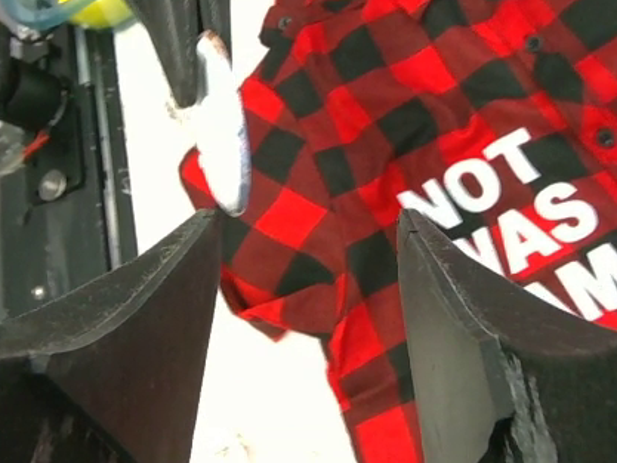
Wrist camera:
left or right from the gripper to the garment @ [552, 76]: right
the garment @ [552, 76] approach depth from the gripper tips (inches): 7.8
